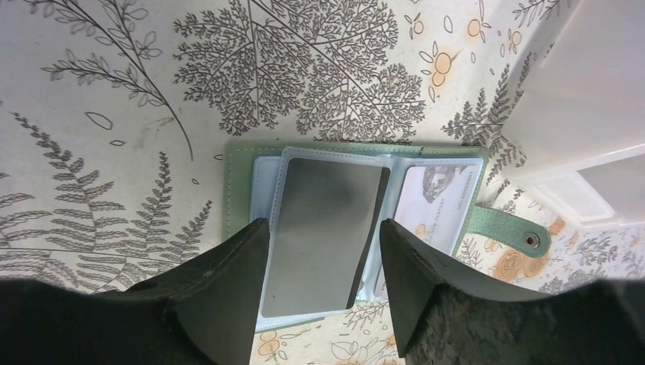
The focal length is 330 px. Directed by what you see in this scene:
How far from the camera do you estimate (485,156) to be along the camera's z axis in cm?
20.6

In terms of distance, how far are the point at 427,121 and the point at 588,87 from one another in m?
0.08

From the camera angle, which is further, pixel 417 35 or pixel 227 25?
pixel 417 35

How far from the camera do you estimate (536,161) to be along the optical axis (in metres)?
0.17

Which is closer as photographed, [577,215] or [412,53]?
[412,53]

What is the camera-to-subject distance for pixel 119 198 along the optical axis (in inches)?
4.96

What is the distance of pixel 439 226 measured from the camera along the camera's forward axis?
206 mm

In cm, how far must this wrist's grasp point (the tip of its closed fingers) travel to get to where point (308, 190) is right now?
1.8

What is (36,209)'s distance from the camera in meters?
0.12

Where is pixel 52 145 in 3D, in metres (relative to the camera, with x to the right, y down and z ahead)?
(-0.093, -0.014, 0.110)

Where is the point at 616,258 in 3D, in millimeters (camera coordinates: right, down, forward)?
(339, 85, 379)

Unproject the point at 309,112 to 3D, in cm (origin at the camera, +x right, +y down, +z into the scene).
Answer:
(-0.7, -3.2, 14.5)

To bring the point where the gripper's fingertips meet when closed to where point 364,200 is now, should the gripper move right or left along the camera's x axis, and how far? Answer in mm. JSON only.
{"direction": "right", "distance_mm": 21}

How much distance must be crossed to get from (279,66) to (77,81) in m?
0.07

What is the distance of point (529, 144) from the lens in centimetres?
18.2

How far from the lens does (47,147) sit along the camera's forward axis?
11.0 cm

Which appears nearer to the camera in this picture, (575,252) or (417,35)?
(417,35)

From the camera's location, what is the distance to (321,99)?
0.14 metres

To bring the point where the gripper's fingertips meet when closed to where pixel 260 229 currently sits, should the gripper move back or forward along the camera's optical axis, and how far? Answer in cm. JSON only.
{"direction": "back", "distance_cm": 1.9}

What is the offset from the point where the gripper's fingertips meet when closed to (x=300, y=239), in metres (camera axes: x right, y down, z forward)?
(-0.012, 0.007, 0.011)

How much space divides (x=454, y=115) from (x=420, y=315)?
131 millimetres

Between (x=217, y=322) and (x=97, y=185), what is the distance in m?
0.08

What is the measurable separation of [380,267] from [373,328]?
0.207 ft

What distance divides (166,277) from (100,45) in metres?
0.08

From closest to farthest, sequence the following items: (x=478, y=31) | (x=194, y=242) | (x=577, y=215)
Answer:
(x=194, y=242) < (x=478, y=31) < (x=577, y=215)

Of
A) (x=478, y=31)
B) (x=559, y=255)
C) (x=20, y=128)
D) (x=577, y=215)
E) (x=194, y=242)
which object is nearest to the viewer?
(x=20, y=128)

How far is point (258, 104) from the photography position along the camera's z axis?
0.14 m
